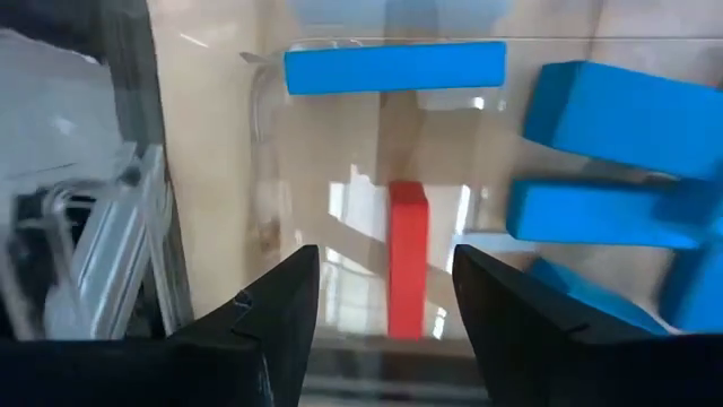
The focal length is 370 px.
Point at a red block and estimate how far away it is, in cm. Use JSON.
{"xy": [408, 199], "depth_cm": 14.1}
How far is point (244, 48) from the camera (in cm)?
15.2
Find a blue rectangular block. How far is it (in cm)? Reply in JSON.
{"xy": [691, 299], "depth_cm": 16.0}
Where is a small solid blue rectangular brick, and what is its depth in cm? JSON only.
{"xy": [385, 68], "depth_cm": 12.5}
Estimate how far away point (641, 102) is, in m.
0.120
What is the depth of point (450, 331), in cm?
19.0
